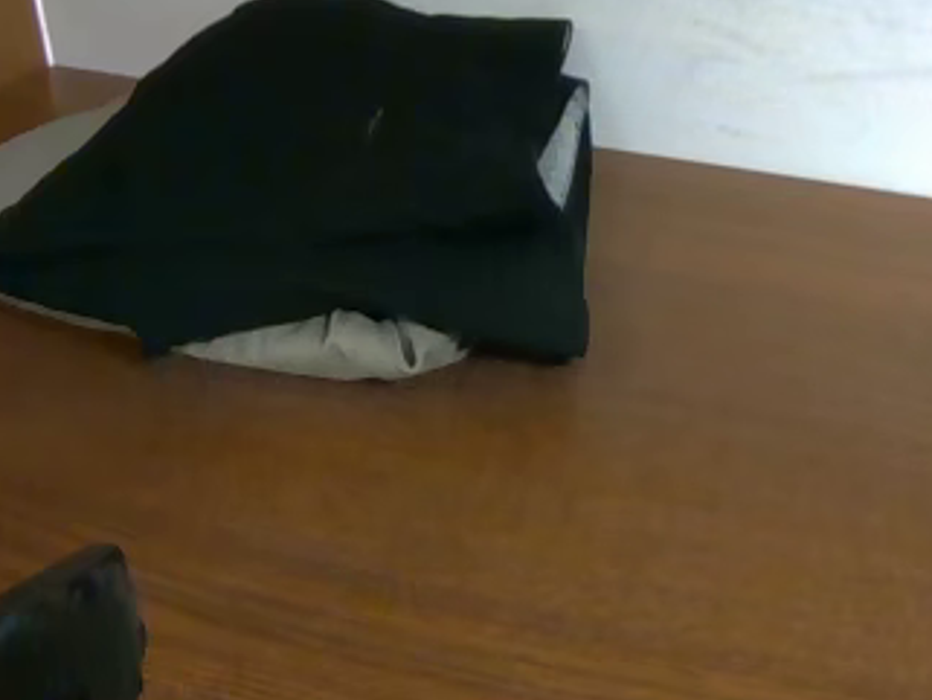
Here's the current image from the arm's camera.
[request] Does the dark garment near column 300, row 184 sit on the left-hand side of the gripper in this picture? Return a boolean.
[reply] True
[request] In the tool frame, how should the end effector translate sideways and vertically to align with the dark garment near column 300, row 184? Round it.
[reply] Left 15 cm, down 9 cm.
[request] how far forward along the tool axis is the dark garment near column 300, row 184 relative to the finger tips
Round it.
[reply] 35 cm.
